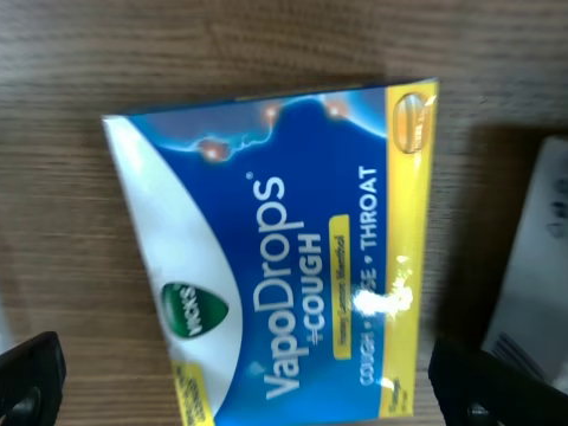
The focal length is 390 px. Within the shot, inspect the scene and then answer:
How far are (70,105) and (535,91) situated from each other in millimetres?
146

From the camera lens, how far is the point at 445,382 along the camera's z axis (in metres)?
0.092

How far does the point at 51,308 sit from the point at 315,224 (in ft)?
0.358

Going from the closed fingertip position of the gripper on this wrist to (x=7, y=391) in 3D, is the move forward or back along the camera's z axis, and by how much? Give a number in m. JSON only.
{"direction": "back", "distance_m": 0.025}

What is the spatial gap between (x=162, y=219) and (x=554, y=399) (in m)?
0.089

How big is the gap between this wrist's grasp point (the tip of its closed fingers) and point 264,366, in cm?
2.8

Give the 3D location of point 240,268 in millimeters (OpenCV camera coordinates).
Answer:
(-12, 15, 107)

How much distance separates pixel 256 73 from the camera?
0.380 feet

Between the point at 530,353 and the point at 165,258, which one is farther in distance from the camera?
the point at 530,353

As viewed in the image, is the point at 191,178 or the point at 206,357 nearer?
the point at 191,178

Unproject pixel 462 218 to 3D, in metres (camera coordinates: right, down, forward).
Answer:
(0.063, 0.002, 0.140)

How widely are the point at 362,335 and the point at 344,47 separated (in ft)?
0.284

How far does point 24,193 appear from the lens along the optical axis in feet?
0.404

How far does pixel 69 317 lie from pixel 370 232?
118 millimetres

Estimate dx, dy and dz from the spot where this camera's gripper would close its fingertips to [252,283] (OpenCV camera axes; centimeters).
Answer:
(-0.2, -1.4, 1.4)

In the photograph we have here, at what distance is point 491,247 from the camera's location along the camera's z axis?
5.72 inches

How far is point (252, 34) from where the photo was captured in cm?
11.2

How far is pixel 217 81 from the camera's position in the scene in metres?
0.116

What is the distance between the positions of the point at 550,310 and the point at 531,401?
0.071m

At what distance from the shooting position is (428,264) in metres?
0.146

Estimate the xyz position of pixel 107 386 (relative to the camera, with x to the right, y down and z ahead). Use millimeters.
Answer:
(-75, 73, 156)

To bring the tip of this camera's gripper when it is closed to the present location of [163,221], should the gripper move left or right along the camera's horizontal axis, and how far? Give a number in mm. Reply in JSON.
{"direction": "left", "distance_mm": 25}

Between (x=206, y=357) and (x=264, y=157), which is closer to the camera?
(x=264, y=157)

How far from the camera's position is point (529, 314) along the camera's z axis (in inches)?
5.20

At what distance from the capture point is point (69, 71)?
0.364 feet
